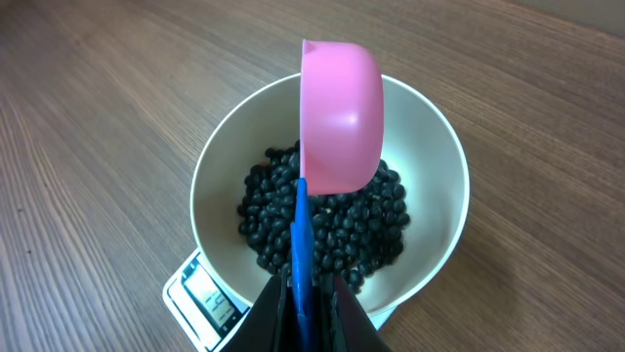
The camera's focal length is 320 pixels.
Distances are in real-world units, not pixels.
| Euclidean the spot at pixel (113, 299)–the spot at pixel (264, 209) | 18.4 cm |
| Euclidean the spot at pixel (574, 23)–the spot at pixel (324, 131) | 35.9 cm |
| Euclidean the spot at pixel (294, 197)–the spot at pixel (501, 34) | 29.6 cm |
| depth of the spot at pixel (324, 131) | 13.1 cm |
| lens-to-spot at pixel (574, 23) distance | 32.5 cm |
